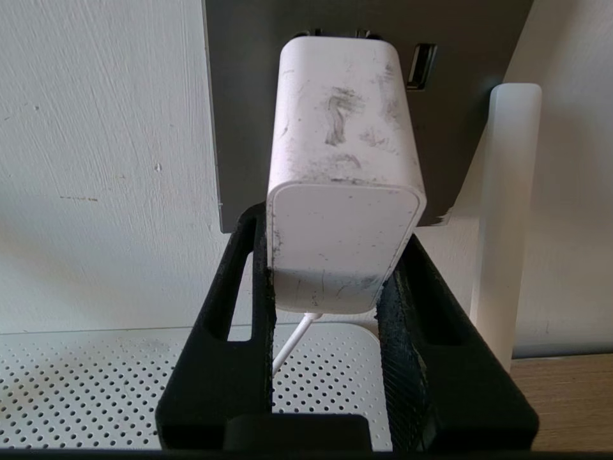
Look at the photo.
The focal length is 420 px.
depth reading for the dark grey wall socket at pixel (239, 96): 0.124 metres
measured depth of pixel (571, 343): 0.249 metres
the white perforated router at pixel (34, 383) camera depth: 0.184 metres
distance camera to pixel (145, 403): 0.181 metres
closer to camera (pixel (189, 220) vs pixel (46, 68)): pixel (46, 68)
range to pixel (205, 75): 0.129 metres
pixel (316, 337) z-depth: 0.210 metres
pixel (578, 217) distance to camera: 0.195 metres
